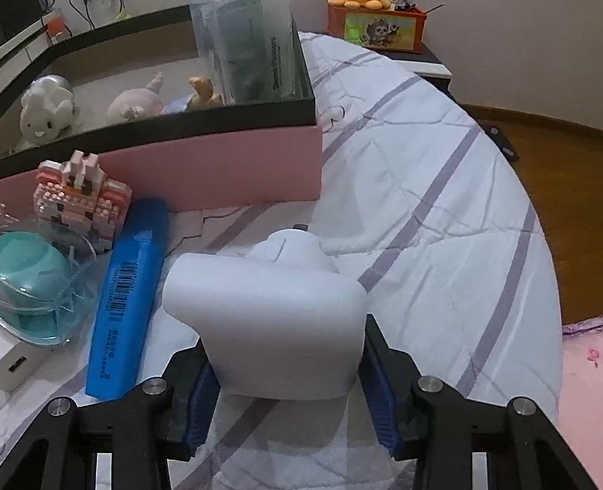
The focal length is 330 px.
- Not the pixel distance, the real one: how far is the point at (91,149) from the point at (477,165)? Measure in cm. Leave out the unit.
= 21.5
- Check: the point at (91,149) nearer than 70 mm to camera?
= no
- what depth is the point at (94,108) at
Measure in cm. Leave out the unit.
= 23.9
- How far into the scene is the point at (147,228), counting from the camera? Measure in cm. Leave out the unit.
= 14.8
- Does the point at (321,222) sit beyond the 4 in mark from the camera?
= yes
